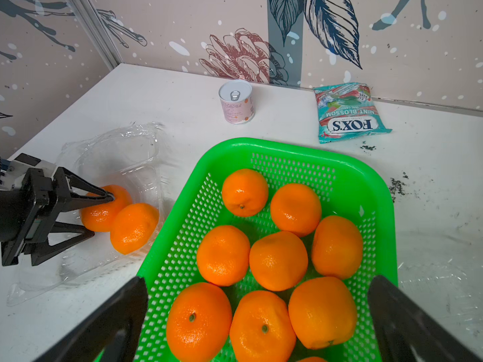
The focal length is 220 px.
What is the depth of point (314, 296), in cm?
24.3
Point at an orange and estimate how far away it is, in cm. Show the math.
Location: (200, 315)
Endpoints: (167, 322), (231, 322)
Size in pixels = 231 − 167 = 64 px
True size ≈ 7.2 cm
Distance = focal length × true size ÷ size in pixels = 220 × 7.2 ÷ 64 = 24.8 cm
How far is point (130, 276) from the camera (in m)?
0.346
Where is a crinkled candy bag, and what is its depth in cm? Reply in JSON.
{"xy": [349, 116], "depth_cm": 45.9}
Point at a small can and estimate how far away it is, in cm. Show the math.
Location: (235, 98)
Endpoints: (221, 103), (252, 100)
Size in pixels = √((252 − 221)² + (103 − 100)²) = 31 px
True size ≈ 6.6 cm
Distance = focal length × true size ÷ size in pixels = 220 × 6.6 ÷ 31 = 46.8 cm
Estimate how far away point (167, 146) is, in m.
0.501
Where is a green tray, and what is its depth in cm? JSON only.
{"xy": [351, 190], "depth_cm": 32.4}
